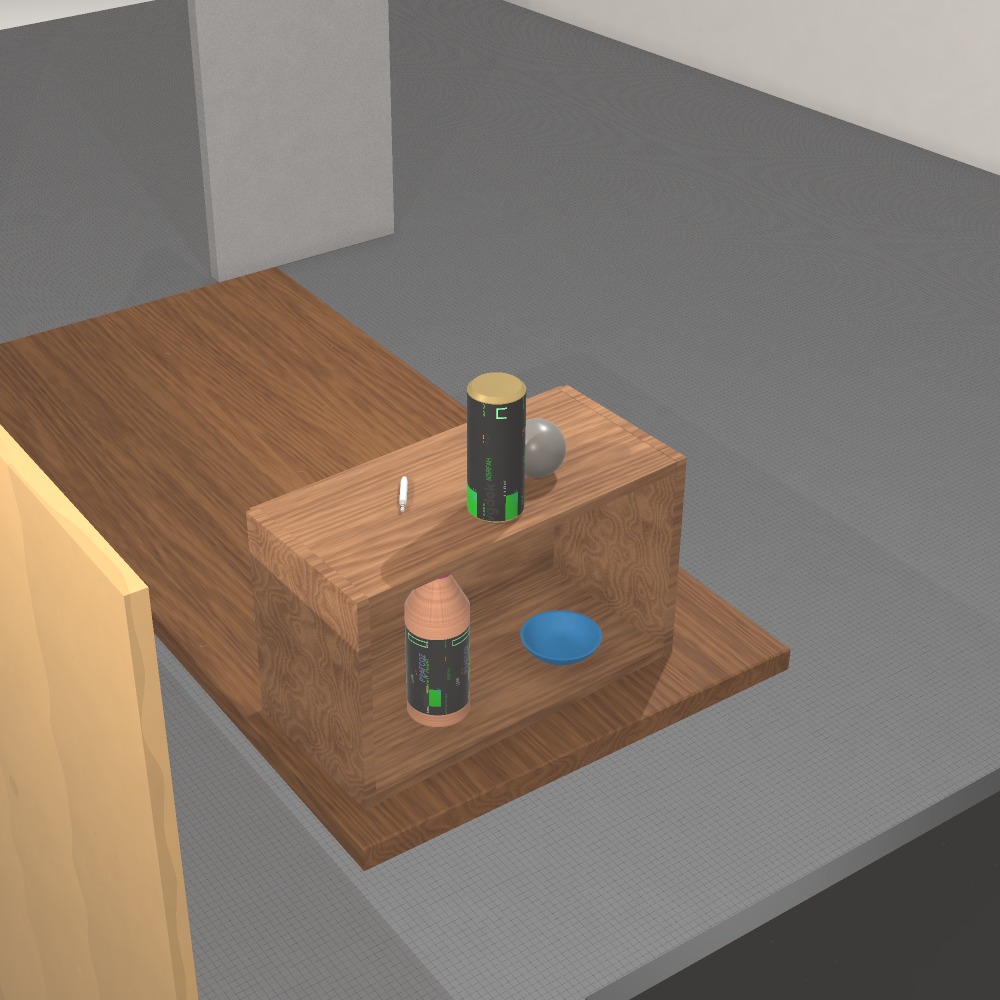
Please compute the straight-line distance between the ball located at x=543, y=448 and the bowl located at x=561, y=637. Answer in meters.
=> 0.27 m or so.
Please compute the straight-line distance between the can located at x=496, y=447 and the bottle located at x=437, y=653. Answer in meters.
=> 0.23 m or so.
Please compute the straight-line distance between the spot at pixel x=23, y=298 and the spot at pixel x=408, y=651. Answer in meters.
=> 2.88 m or so.
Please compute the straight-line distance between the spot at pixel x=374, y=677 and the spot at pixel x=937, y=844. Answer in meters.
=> 0.60 m or so.
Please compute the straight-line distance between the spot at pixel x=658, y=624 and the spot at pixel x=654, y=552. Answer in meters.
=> 0.08 m or so.
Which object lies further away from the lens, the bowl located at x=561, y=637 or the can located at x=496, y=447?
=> The bowl is farther.
